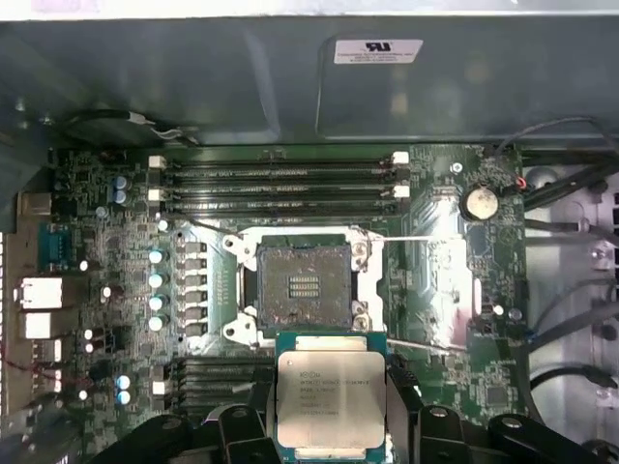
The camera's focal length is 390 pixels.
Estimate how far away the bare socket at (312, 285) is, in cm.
24.5
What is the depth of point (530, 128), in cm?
21.3
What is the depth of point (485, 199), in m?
0.242
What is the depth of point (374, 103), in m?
0.188
